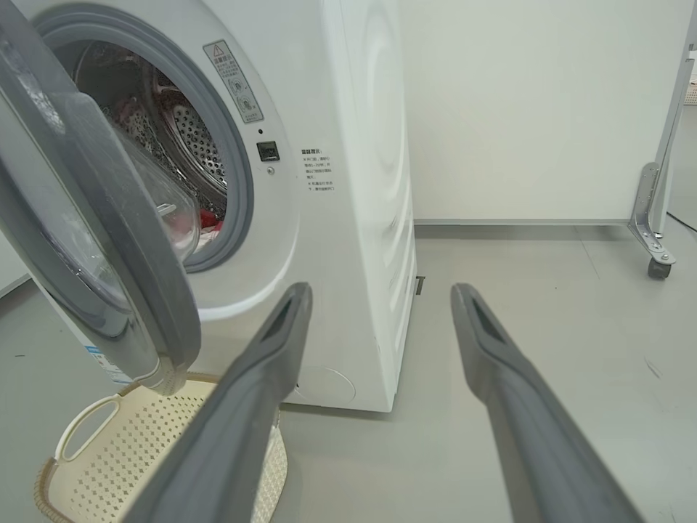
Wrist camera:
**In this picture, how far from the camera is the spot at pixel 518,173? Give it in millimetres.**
896 millimetres.

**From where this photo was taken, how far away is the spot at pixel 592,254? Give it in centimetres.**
Approximately 78.0 centimetres.

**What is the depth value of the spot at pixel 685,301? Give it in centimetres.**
Estimated at 58.6 centimetres.

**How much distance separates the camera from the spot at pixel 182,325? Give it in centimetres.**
Estimated at 26.4 centimetres.

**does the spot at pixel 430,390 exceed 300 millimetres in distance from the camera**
Yep.

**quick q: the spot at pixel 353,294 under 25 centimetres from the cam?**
Nope.

